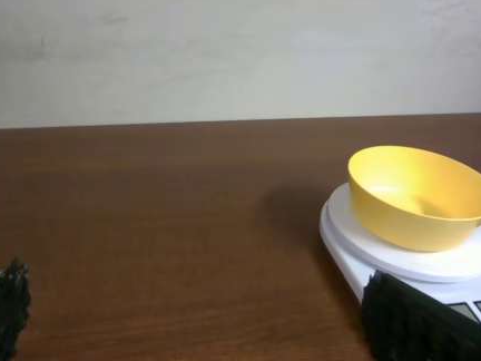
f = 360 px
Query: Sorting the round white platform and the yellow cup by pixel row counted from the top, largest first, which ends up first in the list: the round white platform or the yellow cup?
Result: The round white platform
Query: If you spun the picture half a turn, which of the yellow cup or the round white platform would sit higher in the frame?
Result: The round white platform
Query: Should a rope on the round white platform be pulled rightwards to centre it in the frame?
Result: No
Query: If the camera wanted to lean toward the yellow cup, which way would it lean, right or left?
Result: Right
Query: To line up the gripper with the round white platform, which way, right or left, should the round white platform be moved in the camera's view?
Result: Left
